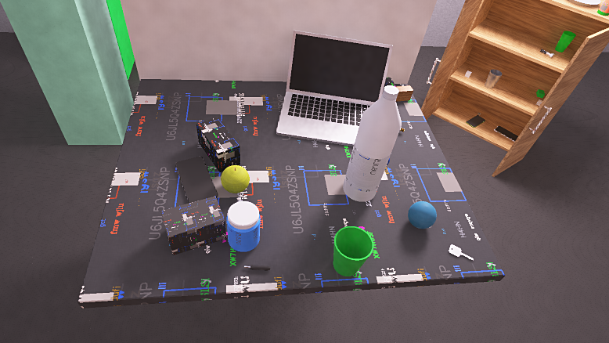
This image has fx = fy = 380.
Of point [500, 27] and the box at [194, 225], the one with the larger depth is point [500, 27].
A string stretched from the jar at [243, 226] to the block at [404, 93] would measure 0.78 metres.
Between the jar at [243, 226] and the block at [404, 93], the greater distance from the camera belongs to the block.
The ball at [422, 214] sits 0.90 metres from the camera.
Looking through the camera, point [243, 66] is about 1.28 metres away.
